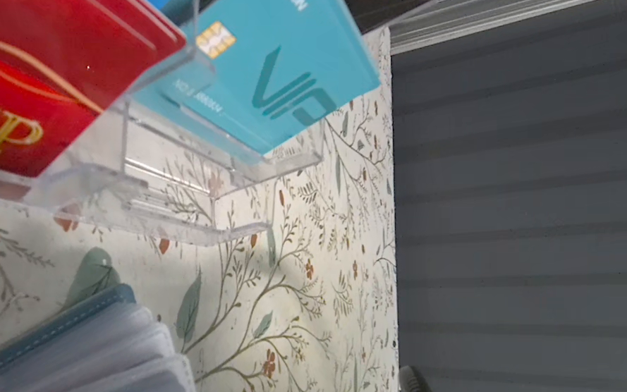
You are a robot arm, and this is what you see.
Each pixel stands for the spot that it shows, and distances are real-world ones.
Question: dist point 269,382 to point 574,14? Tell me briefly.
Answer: Straight-line distance, point 269,382 to point 574,14: 64.1 cm.

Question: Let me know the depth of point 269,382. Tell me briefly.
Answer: In camera coordinates, point 269,382 has a depth of 26.5 cm.

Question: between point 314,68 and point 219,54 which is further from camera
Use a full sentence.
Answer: Between point 219,54 and point 314,68, the one that lies farther from the camera is point 314,68.

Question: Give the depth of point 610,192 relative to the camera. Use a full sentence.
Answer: Seen from the camera, point 610,192 lies at a depth of 67.7 cm.

